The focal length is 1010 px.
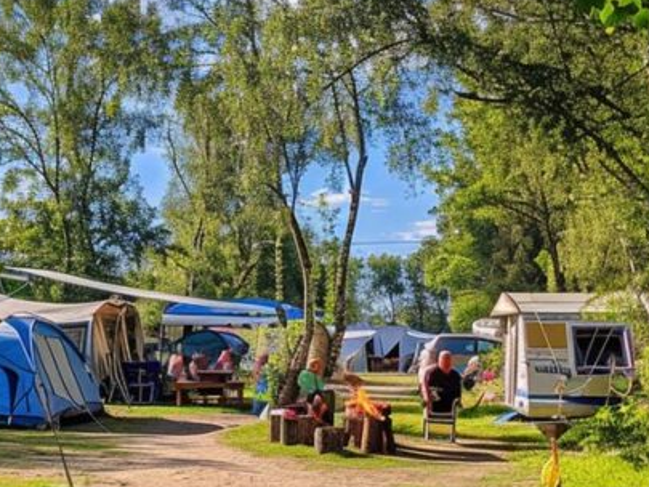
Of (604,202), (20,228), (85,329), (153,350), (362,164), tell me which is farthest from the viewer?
(20,228)

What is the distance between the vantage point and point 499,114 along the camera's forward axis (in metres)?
16.4

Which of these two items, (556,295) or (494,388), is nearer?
(556,295)

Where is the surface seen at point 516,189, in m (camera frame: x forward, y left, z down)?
(30.29, -5.30, -1.53)

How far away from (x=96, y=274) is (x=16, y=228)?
342 centimetres

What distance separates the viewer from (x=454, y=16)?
42.1 ft

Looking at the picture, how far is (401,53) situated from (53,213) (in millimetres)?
23432

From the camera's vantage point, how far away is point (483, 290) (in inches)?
1782

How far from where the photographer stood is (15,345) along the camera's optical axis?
15775mm

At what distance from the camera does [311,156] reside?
707 inches

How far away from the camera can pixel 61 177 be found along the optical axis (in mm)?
32416

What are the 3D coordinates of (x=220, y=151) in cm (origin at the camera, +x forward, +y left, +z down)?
(2105, 218, -192)

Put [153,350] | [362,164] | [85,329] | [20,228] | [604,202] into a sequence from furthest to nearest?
[20,228] > [153,350] > [85,329] > [362,164] > [604,202]

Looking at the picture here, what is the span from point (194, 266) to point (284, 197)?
18.5 metres

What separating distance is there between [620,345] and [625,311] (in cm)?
754

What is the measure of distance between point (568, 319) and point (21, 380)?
9.09 metres

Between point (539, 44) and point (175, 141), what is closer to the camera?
point (539, 44)

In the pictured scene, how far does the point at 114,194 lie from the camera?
109 feet

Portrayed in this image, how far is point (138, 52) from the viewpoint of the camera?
20325 mm

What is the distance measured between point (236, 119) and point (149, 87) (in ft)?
19.3

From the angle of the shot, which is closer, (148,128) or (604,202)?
(604,202)

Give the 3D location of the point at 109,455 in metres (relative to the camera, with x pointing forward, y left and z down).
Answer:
(12.70, 2.74, 2.73)

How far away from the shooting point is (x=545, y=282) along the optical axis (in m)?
40.2
